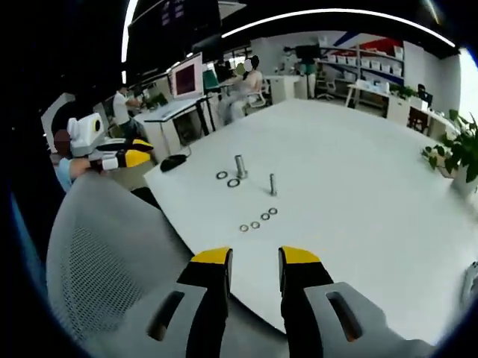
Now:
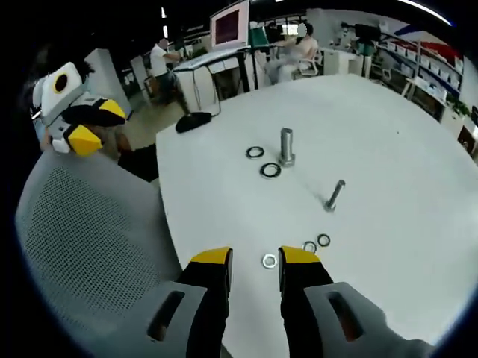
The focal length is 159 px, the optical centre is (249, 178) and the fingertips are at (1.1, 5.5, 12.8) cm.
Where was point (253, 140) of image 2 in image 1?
[219, 168]
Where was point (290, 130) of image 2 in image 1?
[240, 154]
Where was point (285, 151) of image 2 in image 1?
[240, 170]
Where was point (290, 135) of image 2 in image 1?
[241, 158]
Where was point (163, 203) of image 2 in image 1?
[166, 221]
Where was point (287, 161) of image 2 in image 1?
[242, 175]
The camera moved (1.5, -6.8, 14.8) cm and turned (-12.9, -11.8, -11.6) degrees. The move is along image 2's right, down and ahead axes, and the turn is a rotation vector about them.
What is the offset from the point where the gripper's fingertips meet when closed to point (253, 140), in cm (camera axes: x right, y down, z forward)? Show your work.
Match in image 1: (219, 168)
Lens distortion: small
Without the rotation = (219, 168) rotated by (12.9, 11.8, 11.6) degrees = (258, 129)
Shift in y = 129 − 140 = -11 px
Pixels from centre = 129 − 178 = -49 px
Depth = (focal length × move down − pixels from centre × move ahead) ÷ shift = (159 × (-6.8) − (-49) × 14.8) ÷ (-11) = (-1081.2 − (-725.2)) ÷ (-11) = -356 ÷ (-11) = 32.4 cm
Right of the camera ≈ 0.7 cm
Down from the camera ≈ -7.9 cm
Offset = (right, down, depth) − fingertips = (0.7, -7.9, 32.4) − (1.1, 5.5, 12.8) = (-0.4, -13.4, 19.6) cm
Would closing now pinch that exact spot? no
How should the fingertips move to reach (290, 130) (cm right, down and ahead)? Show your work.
Match in image 1: (240, 154)
Lens distortion: too large to triangulate
Estimated depth ≈ 22.4 cm
Right of the camera ≈ 6.1 cm
Down from the camera ≈ -7.2 cm
Offset = (right, down, depth) − fingertips = (6.1, -7.2, 22.4) − (1.1, 5.5, 12.8) = (5.0, -12.7, 9.6) cm
Would closing now pinch that exact spot? no
